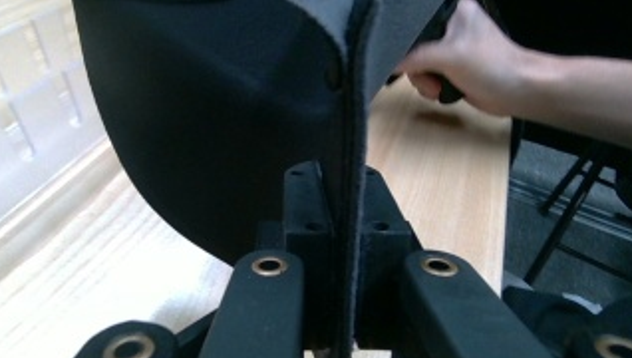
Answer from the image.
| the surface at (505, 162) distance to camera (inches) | 14.2 |
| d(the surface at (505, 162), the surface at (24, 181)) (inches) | 13.8 |
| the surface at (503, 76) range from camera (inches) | 12.9 |
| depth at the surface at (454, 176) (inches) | 13.3 |
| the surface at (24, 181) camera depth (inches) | 9.7 |
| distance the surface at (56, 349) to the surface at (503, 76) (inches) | 13.2 |
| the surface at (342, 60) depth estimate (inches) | 2.7 |
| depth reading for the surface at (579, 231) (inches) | 56.0 |
